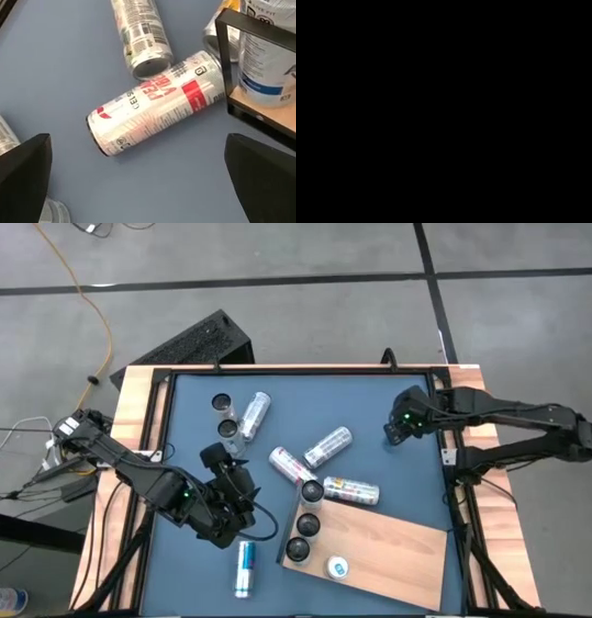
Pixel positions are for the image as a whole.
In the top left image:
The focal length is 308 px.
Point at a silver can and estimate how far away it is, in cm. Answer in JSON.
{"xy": [138, 23], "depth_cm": 37.3}
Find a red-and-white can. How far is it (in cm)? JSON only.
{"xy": [157, 103], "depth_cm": 32.3}
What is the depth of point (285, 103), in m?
0.28
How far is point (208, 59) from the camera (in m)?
0.32
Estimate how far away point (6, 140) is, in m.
0.38
